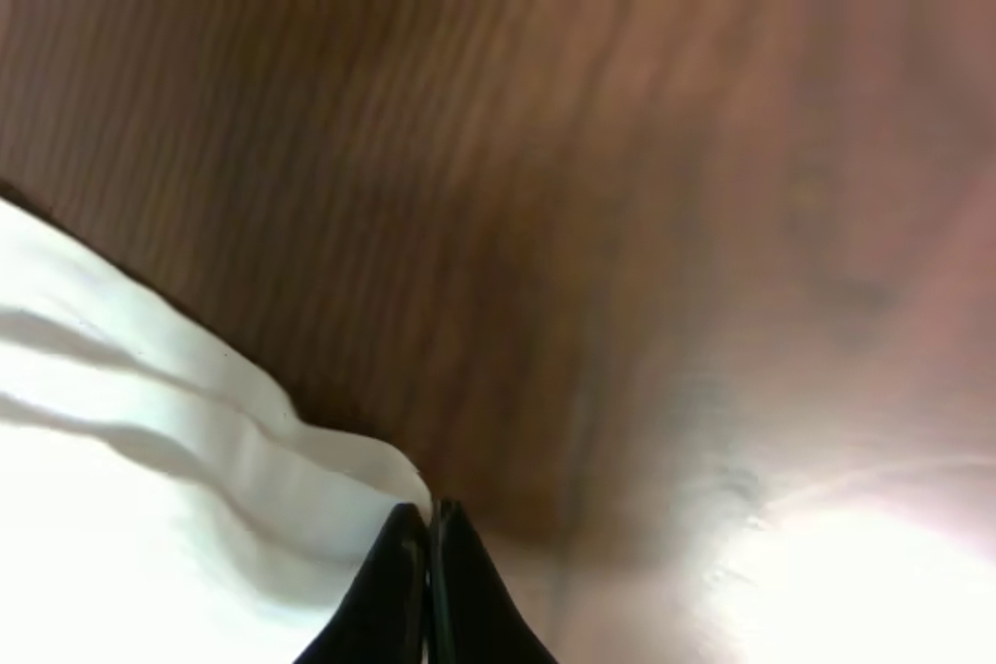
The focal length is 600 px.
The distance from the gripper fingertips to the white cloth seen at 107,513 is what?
roughly 3.2 in
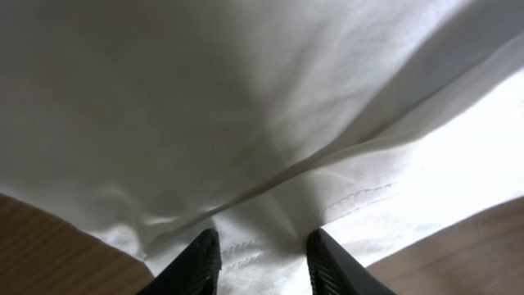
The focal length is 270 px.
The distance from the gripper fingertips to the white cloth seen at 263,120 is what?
roughly 1.7 in
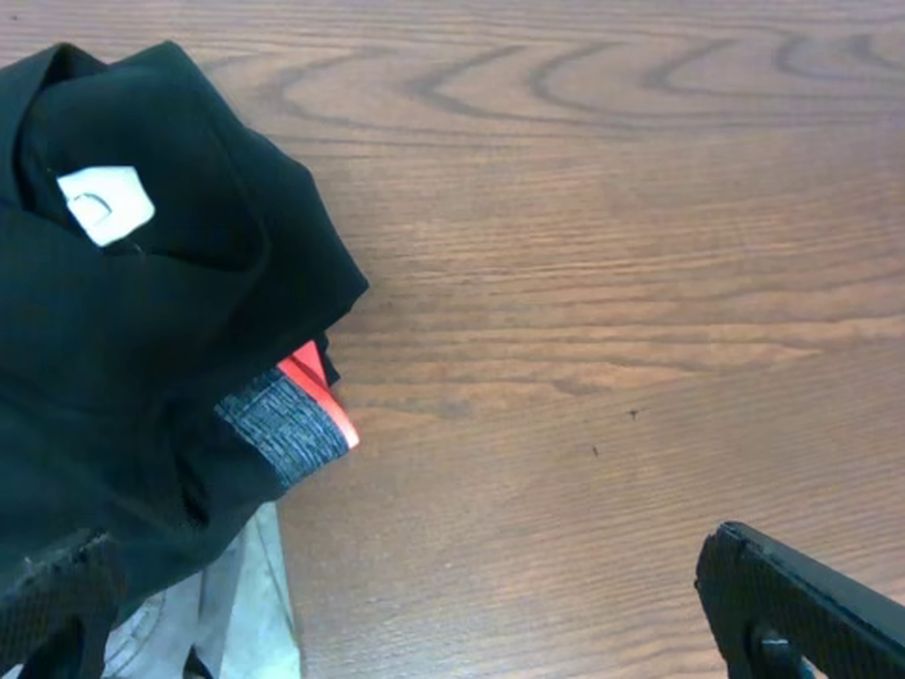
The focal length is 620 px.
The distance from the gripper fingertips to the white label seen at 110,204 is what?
roughly 8.2 in
